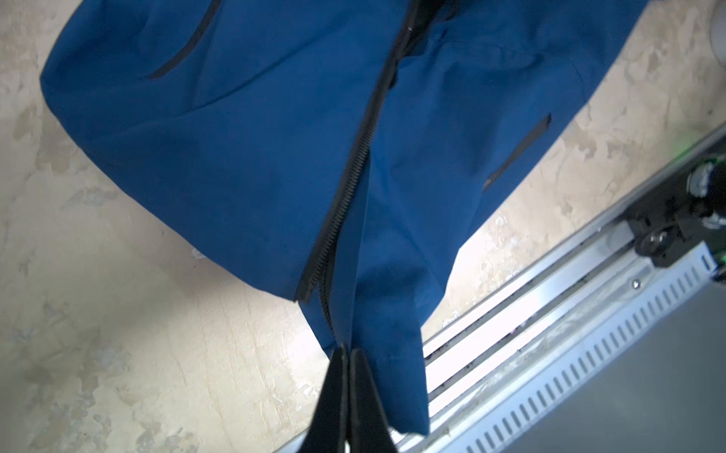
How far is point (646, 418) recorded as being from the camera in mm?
271

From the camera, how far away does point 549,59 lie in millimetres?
210

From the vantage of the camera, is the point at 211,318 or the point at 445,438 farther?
the point at 445,438

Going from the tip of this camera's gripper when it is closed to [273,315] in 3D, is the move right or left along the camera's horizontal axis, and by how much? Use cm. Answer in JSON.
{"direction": "left", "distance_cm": 6.7}

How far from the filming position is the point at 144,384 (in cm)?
21.5

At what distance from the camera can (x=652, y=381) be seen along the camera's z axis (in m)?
0.27

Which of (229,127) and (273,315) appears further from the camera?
(273,315)

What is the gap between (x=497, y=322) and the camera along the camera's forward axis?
0.26 metres

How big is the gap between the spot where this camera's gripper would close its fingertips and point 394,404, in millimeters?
24

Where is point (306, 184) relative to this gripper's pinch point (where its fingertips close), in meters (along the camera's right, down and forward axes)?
(-0.029, -0.074, 0.085)

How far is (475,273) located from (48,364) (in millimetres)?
376

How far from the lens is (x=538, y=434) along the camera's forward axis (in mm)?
258

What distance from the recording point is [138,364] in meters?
0.21

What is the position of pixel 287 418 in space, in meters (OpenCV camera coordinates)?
(-0.055, 0.168, 0.229)

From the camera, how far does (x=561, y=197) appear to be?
264mm

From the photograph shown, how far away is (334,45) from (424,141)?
0.10 metres

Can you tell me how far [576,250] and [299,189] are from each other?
29.2cm

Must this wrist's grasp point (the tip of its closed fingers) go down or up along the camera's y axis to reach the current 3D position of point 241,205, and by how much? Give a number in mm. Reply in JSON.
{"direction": "up", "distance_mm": 60}

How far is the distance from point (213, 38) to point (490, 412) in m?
0.39

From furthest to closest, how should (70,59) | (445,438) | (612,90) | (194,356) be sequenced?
(612,90), (445,438), (194,356), (70,59)

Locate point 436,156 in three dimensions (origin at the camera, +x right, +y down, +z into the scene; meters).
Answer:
(0.072, -0.048, 0.210)

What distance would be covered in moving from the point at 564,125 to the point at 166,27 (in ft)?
1.10

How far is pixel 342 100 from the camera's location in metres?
0.19

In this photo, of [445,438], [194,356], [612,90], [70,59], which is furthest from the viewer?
[612,90]

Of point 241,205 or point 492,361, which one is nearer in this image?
point 241,205

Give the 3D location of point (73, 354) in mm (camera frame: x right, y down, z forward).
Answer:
(-225, 104, 208)

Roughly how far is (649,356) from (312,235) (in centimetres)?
38.2
